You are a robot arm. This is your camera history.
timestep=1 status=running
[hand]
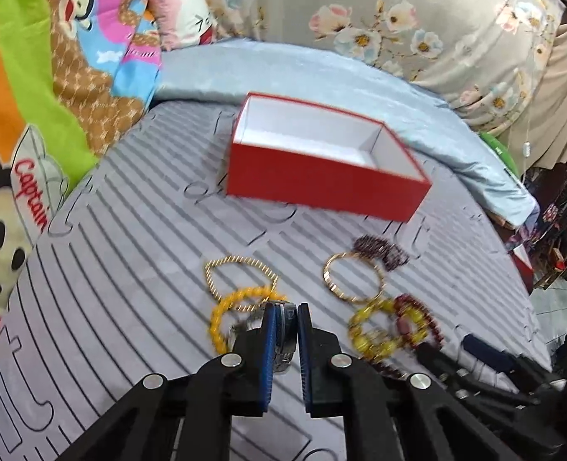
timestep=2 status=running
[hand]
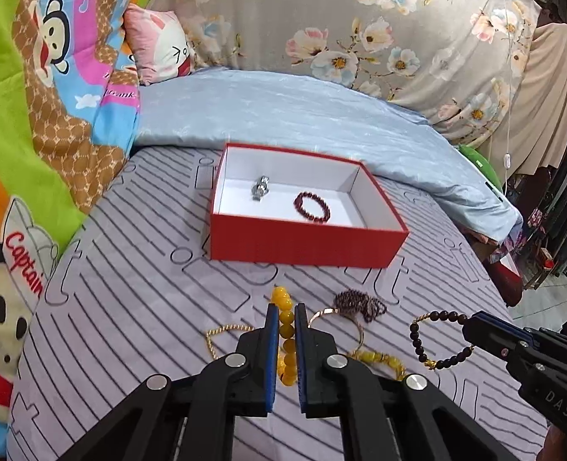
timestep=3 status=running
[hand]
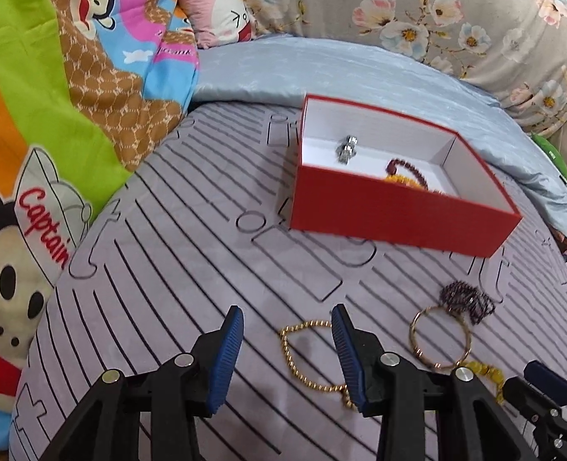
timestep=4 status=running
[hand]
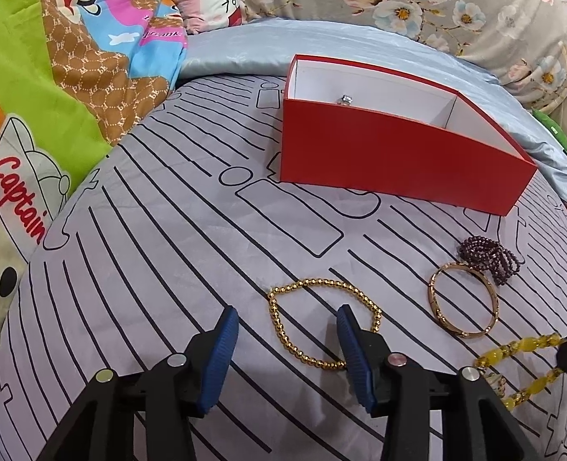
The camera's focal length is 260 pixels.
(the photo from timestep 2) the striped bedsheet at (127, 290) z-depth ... 22.2 cm
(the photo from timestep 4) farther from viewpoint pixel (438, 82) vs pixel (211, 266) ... pixel (438, 82)
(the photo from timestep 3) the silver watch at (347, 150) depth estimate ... 30.4 cm
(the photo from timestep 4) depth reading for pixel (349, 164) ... 17.1 cm
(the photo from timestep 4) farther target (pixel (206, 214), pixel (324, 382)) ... pixel (206, 214)
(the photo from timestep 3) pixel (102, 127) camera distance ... 26.5 cm
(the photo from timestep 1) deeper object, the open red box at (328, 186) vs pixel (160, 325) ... the open red box at (328, 186)
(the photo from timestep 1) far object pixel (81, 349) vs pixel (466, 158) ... pixel (466, 158)
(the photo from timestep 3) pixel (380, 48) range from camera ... 87.4 cm
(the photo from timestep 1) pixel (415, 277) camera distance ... 24.5 cm
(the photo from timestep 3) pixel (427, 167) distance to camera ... 32.2 cm
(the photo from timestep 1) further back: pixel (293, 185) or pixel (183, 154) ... pixel (183, 154)
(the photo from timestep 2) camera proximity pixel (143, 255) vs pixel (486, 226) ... pixel (143, 255)
